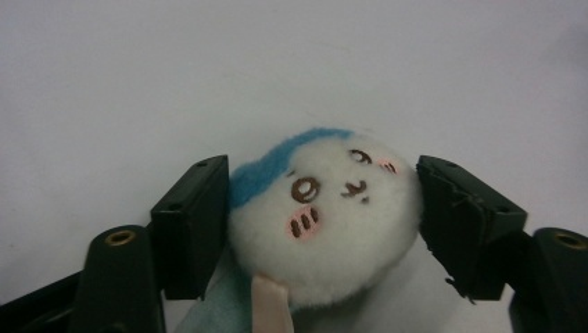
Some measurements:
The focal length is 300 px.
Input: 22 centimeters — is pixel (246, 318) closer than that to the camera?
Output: Yes.
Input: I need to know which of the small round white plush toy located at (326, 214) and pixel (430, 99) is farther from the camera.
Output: That would be pixel (430, 99).
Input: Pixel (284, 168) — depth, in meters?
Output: It's roughly 0.079 meters from the lens.
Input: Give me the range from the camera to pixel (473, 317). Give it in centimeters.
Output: 10.3 centimeters from the camera.
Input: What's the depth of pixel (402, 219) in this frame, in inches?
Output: Estimated at 3.0 inches.
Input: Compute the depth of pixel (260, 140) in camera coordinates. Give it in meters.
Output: Pixel (260, 140) sits about 0.131 meters away.
